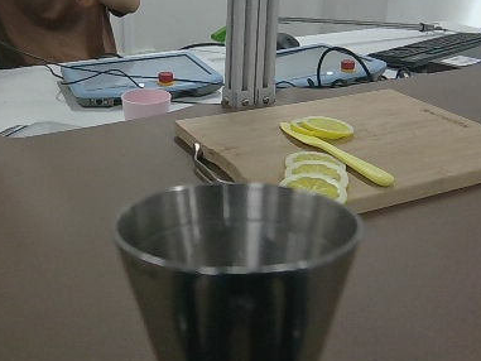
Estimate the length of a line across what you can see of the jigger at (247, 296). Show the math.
Actual size: about 5.9 cm
Edge pixels: (135, 296), (338, 296)
Apparent size = 338 - 135 = 203 px
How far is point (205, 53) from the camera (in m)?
1.46
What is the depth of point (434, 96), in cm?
83.8
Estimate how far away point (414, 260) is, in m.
0.46
